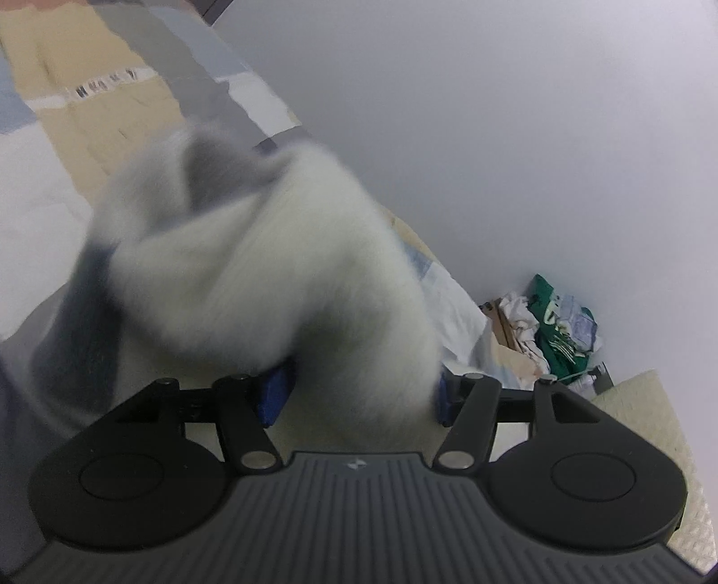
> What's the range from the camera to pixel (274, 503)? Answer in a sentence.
Relative to the camera, pixel (274, 503) sits at a depth of 5.3 centimeters.
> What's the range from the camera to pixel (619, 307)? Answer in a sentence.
Relative to the camera, pixel (619, 307) sits at a depth of 142.3 centimeters.
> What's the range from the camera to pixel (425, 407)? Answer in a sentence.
Relative to the camera, pixel (425, 407) sits at a depth of 10.7 centimeters.
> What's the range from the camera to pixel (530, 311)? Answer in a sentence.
Relative to the camera, pixel (530, 311) sits at a depth of 135.2 centimeters.
